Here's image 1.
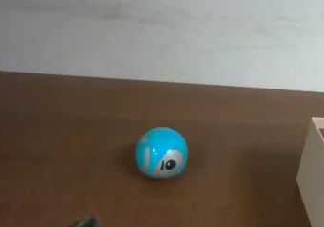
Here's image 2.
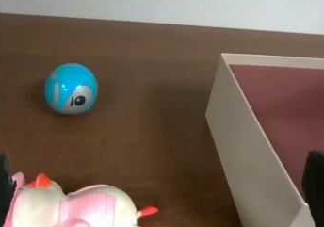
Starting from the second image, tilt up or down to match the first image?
up

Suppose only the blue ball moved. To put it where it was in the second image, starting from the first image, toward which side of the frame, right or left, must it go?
left

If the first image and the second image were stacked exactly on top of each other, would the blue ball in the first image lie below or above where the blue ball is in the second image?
below

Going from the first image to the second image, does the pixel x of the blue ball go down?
yes

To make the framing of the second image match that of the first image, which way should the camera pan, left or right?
left

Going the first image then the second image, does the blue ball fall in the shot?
no

